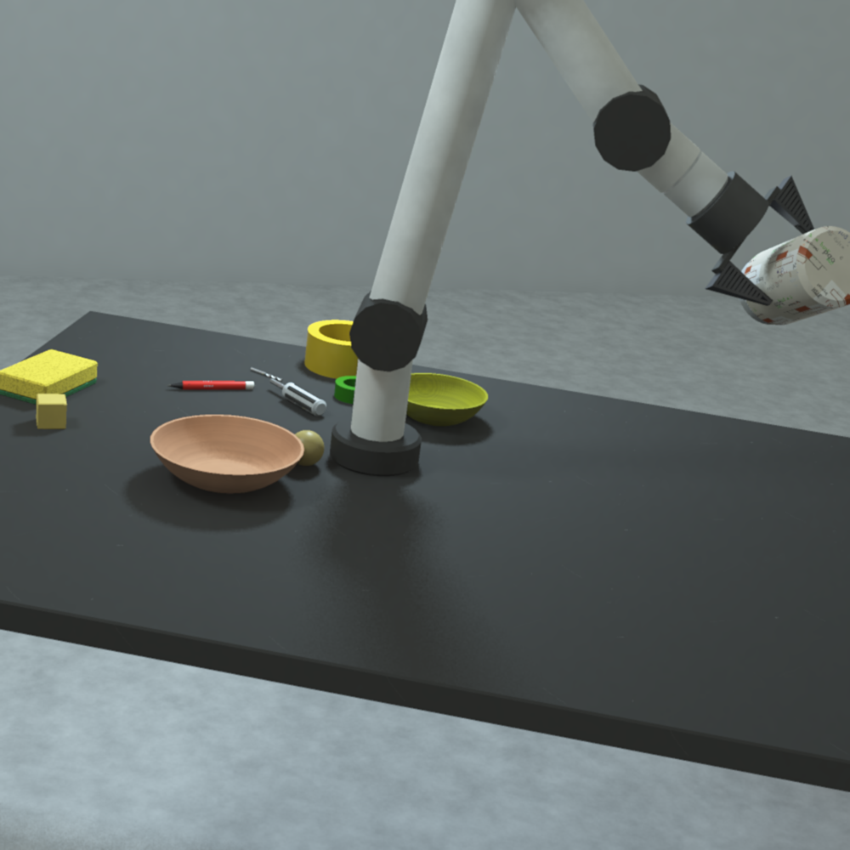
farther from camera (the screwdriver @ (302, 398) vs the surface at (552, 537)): The screwdriver @ (302, 398)
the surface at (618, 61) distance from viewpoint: 4.9 feet
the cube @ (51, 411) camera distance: 5.4 feet
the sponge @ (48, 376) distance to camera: 5.6 feet
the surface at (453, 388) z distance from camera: 6.1 feet
